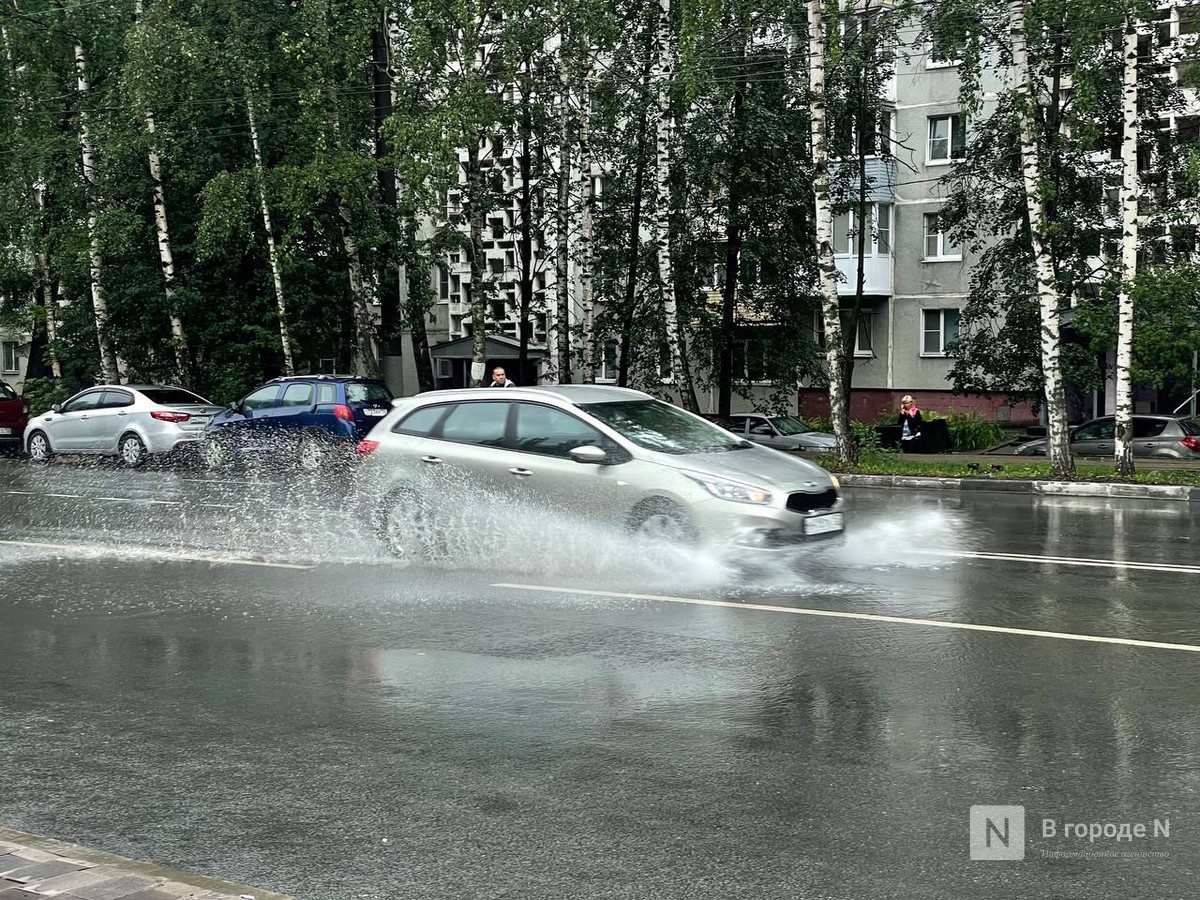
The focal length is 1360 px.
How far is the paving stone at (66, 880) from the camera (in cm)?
416.4
